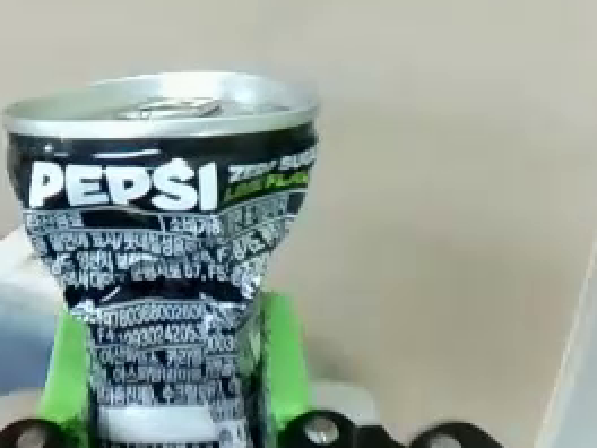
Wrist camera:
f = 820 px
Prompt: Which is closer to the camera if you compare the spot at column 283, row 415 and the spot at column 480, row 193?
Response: The spot at column 283, row 415

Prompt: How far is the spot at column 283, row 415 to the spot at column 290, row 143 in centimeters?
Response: Approx. 4 cm

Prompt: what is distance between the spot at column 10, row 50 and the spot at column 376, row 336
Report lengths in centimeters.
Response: Approx. 25 cm

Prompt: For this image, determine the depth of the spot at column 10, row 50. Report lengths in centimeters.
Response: Approx. 43 cm

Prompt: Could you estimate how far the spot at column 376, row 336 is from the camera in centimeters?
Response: Approx. 43 cm

